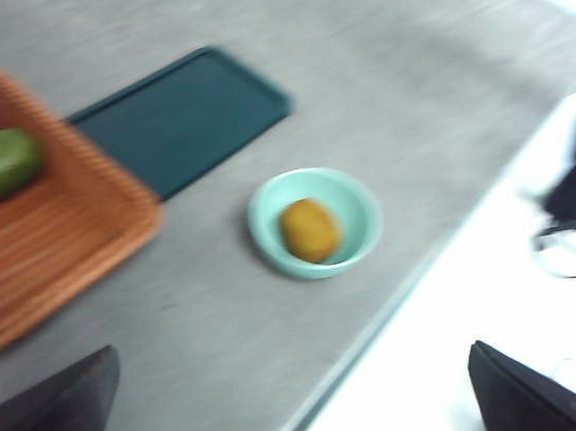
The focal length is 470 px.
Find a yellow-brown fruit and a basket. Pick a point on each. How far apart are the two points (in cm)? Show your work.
Yellow-brown fruit: pixel (309, 229), depth ≈ 45.6 cm
Basket: pixel (48, 243), depth ≈ 44.5 cm
Offset across the image ≈ 24.4 cm
Depth offset = 45.6 - 44.5 = 1.1 cm
Total distance = sqrt(offset across the image^2 + depth offset^2) = sqrt(24.4^2 + 1.1^2) = 24.4 cm
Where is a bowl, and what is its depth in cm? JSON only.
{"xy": [361, 205], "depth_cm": 49.4}
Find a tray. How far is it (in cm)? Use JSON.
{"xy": [178, 120], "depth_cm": 57.2}
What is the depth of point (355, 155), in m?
0.587
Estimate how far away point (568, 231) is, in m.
0.549
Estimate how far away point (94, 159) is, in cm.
43.8
